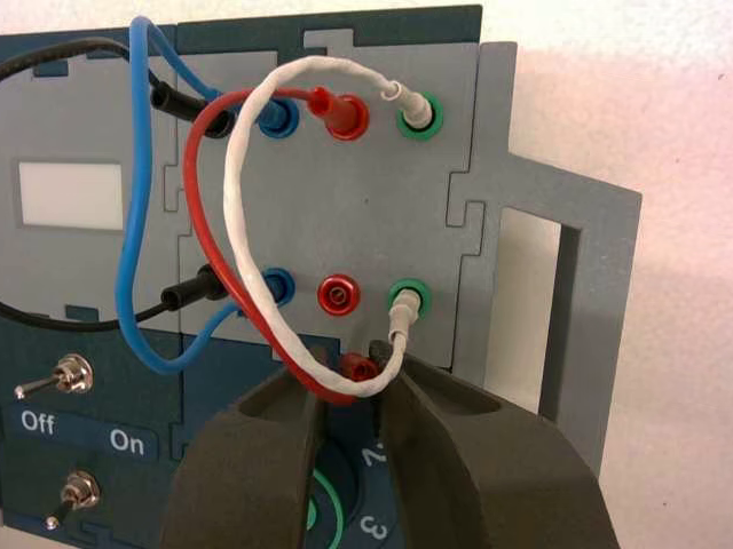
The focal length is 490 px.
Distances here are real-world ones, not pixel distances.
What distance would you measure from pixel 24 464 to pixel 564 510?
0.232 metres

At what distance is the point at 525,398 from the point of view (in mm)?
243

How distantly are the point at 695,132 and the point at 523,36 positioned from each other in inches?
3.19

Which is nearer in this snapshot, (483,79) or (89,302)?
(483,79)

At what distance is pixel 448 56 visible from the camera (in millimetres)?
145

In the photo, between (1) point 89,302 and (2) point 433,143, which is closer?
(2) point 433,143

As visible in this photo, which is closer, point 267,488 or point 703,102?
point 267,488

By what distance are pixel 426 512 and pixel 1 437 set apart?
0.207 m

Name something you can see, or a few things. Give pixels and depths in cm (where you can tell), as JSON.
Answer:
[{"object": "grey panel", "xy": [297, 219], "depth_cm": 16.2}, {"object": "red wire", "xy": [196, 195]}, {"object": "green-ringed socket", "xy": [423, 294], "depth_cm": 15.6}, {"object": "empty red socket", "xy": [339, 293], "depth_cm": 16.2}, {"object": "free red plug", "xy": [359, 366]}, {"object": "white wire", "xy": [235, 195]}]

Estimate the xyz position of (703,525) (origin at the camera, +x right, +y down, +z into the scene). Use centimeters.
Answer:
(15.4, 11.6, 23.9)

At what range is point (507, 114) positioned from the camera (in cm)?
14.5

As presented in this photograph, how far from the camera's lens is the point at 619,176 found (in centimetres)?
22.1

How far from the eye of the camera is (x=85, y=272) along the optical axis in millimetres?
182

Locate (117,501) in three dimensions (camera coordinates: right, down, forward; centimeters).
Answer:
(-10.6, 9.7, 19.8)

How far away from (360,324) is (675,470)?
0.583ft

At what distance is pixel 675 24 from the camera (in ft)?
0.681

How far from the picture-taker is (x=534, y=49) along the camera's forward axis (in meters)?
0.218

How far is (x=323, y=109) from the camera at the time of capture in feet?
0.408
